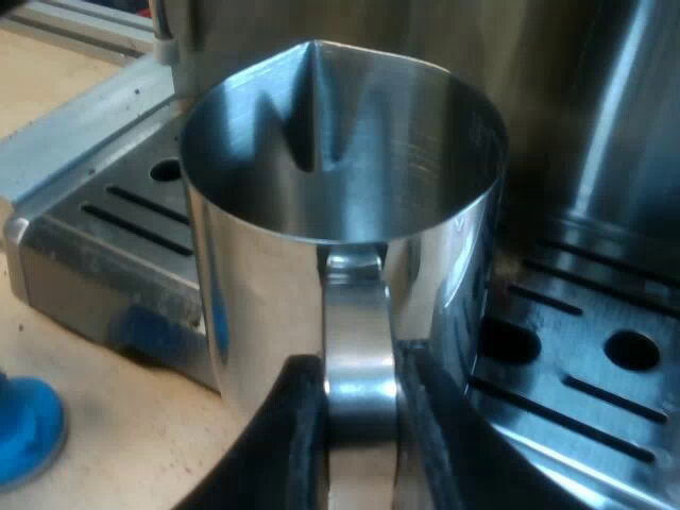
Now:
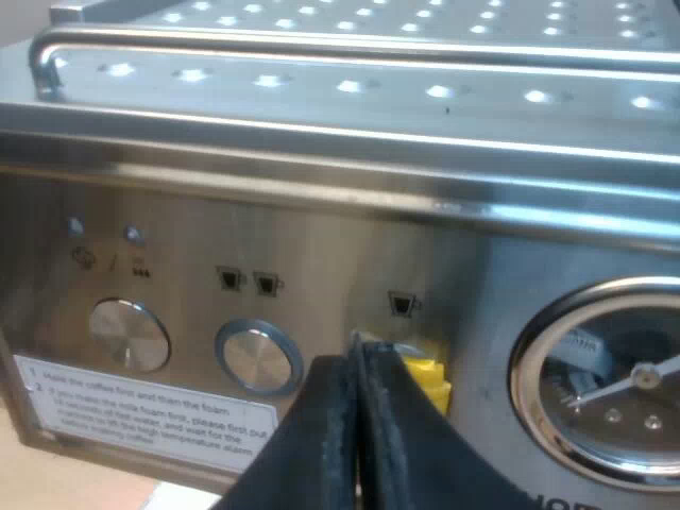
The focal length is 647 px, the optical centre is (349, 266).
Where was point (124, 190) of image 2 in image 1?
out of view
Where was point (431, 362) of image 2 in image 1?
out of view
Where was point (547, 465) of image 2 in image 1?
out of view
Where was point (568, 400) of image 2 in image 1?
out of view
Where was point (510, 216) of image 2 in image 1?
out of view
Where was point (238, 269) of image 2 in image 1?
out of view
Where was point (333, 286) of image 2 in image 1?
out of view
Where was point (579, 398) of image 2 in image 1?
out of view
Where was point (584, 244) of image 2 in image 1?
out of view
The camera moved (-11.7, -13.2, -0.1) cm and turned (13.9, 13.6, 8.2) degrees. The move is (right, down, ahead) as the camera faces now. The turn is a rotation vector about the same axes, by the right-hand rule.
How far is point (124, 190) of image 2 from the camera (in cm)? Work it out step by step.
Same point in image 1: out of view, so can't triangulate
Depth ~ 13.0 cm
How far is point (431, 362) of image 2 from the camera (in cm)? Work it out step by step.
Same point in image 1: out of view, so can't triangulate
Depth ~ 13.1 cm
